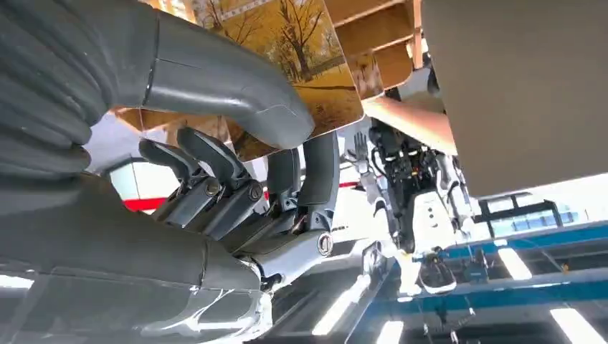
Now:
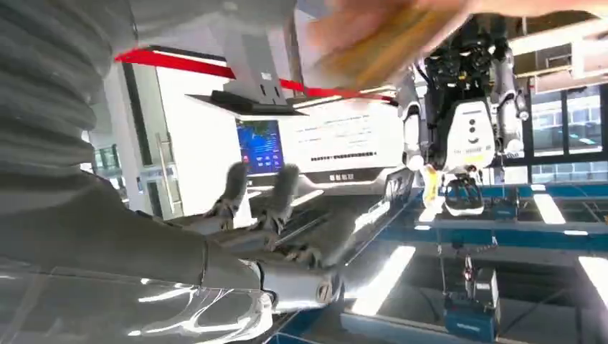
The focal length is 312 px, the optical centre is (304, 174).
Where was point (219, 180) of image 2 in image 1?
hidden
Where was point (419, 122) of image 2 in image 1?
[387, 214]
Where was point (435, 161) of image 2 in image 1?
[406, 246]
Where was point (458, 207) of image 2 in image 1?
[434, 285]
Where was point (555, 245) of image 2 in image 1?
[528, 300]
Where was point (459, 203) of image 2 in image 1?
[434, 281]
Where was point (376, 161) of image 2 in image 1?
[348, 235]
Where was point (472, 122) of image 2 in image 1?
[430, 209]
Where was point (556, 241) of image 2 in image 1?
[528, 296]
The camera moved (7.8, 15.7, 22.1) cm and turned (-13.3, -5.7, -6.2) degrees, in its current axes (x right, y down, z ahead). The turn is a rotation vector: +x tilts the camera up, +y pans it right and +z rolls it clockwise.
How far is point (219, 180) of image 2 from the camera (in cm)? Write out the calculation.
Match in image 1: hidden, so can't triangulate
Depth ≈ 353.5 cm
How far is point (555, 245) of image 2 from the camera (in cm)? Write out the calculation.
Match in image 1: (528, 300)
Lens distortion: small
Corrected for the turn = (528, 300) rotated by (13.3, 5.7, 6.2) degrees = (548, 252)
Shift in x = 548 − 555 = -7 px, too small to triangulate
Depth ≈ 342.6 cm
